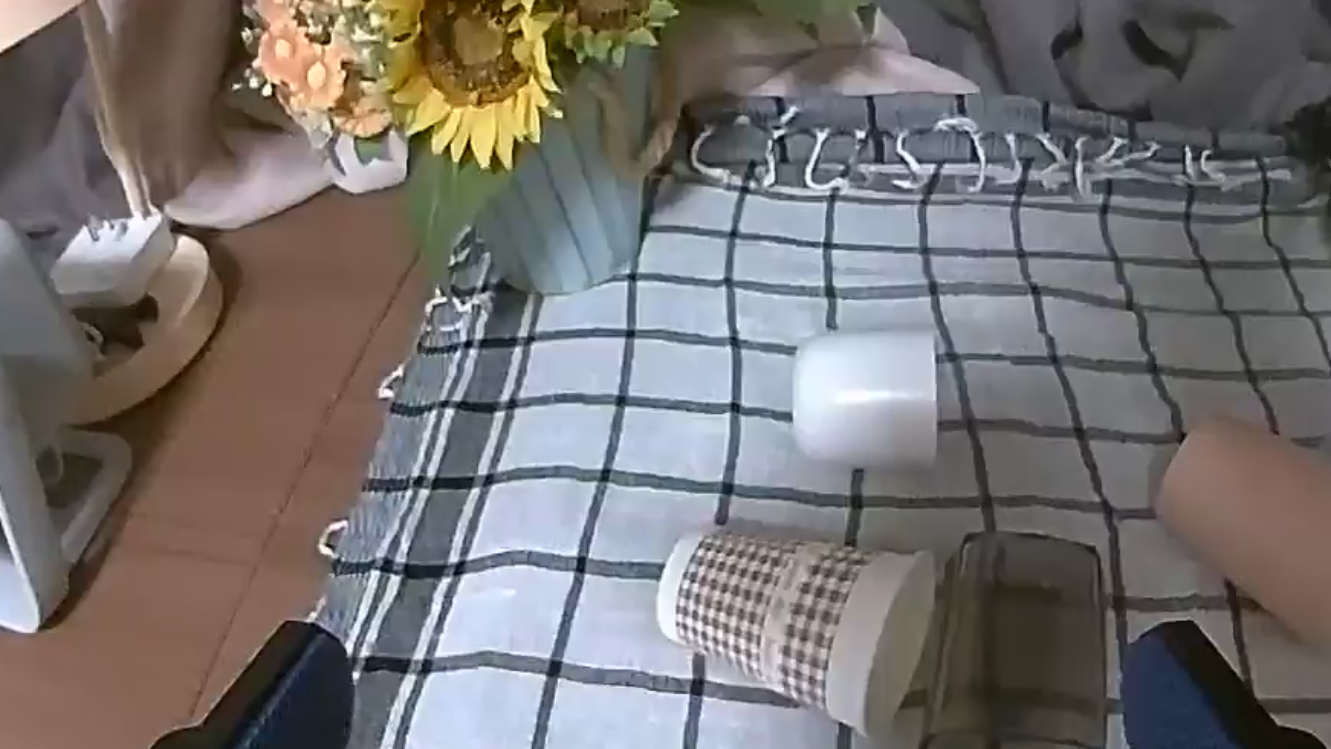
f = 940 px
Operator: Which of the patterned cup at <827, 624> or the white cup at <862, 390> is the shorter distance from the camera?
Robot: patterned cup
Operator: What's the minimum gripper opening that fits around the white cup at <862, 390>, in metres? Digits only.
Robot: 0.065
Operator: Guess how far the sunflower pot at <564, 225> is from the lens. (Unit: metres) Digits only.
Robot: 0.536
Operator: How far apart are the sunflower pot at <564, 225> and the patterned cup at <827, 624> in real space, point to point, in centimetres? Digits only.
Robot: 30.4
